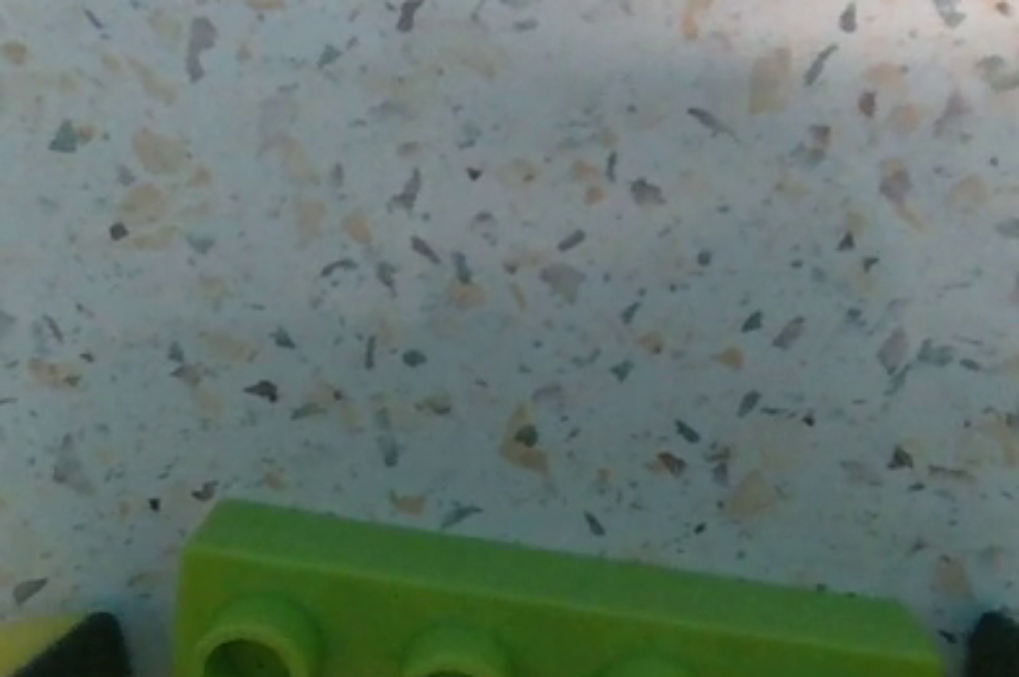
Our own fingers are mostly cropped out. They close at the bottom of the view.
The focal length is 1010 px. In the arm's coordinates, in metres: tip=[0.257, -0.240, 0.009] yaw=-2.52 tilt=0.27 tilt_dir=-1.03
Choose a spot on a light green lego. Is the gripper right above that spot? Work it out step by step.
Light green lego: pixel (549, 644)
Where the gripper would land: (546, 670)
Gap right in the image: about 0.000 m
Gap up in the image: about 0.007 m
Image right, in the arm's axes = (cos(yaw), sin(yaw)) = (cos(-2.52), sin(-2.52)) = (-0.813, -0.582)
Image up, in the arm's axes = (-sin(yaw), cos(yaw)) = (0.582, -0.813)
Move = gap right * image right + gap up * image up = 0.000 * (-0.813, -0.582) + 0.007 * (0.582, -0.813) = (0.004, -0.006) m
New position = tip + move = (0.257, -0.240) + (0.004, -0.006) = (0.261, -0.246) m
Length of the move = sqrt(0.004^2 + (-0.006)^2) = 0.007 m
Lined up (within 0.02 m)? 0.007 < 0.02, so yes
